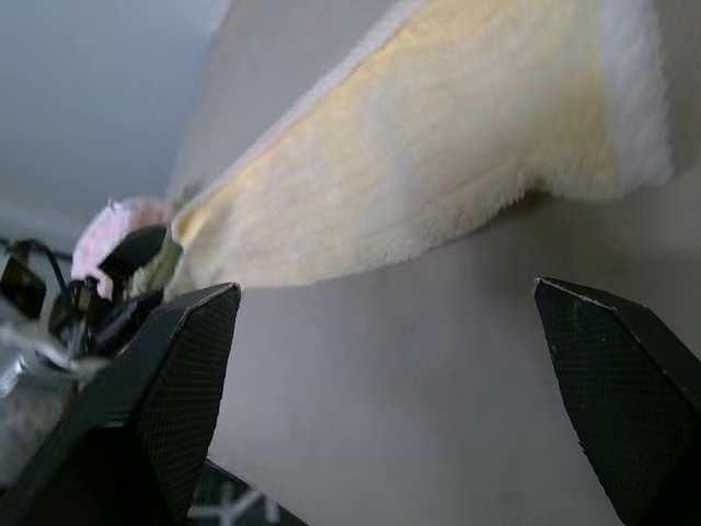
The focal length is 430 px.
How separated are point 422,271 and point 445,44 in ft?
0.316

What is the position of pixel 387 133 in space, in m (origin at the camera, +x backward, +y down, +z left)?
(-0.199, -0.058, -0.019)

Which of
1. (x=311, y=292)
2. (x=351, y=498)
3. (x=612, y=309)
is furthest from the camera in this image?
(x=311, y=292)

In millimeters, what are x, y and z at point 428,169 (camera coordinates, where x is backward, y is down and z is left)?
(-166, -35, -31)

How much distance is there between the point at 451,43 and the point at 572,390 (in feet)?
0.471

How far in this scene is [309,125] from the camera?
0.272 m

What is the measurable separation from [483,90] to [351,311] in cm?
10.1

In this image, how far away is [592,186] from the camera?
0.106m

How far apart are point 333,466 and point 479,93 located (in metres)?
0.153

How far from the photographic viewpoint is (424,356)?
0.145m

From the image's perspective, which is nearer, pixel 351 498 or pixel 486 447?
pixel 486 447

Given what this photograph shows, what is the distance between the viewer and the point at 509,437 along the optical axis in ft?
0.347

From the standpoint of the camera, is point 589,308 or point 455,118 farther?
point 455,118

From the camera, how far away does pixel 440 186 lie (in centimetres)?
15.7

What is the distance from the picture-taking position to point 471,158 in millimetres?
146

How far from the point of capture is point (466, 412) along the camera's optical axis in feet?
0.402

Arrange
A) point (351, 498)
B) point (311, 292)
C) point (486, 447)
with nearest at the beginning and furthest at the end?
point (486, 447), point (351, 498), point (311, 292)

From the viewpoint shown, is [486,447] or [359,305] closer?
[486,447]

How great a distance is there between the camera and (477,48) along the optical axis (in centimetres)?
15.9

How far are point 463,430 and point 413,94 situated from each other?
0.452 ft

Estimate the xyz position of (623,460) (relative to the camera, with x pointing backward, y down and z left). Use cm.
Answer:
(-6.9, 3.3, -4.5)

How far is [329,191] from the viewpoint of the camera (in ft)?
0.760

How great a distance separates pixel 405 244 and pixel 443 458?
0.250 ft
